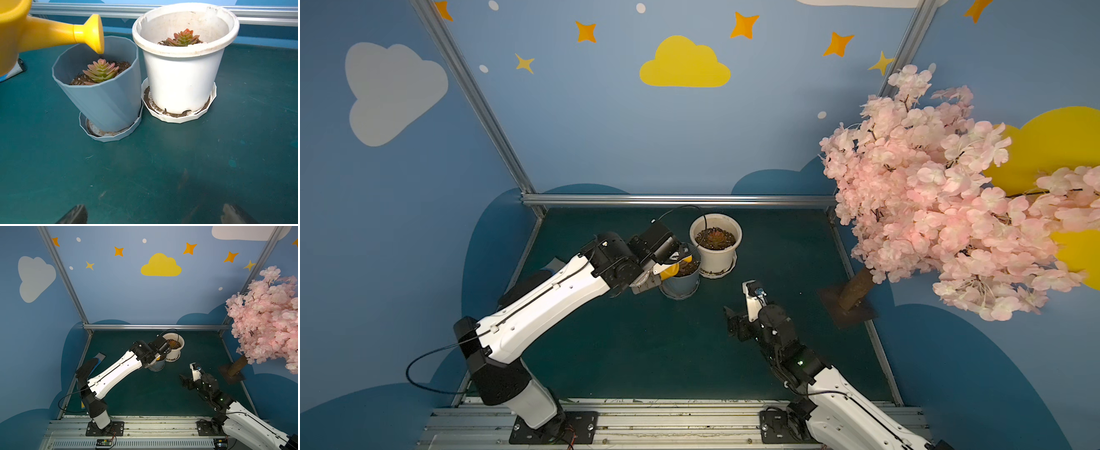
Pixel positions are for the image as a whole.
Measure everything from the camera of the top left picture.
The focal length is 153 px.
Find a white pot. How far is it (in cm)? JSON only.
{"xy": [183, 77], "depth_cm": 24.9}
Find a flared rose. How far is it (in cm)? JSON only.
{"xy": [91, 33], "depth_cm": 18.9}
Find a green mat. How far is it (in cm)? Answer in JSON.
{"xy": [264, 165], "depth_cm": 26.2}
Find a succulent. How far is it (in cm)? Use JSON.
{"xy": [101, 71], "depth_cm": 27.5}
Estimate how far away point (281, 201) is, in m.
0.23
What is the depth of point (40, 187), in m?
0.27
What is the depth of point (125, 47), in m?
0.29
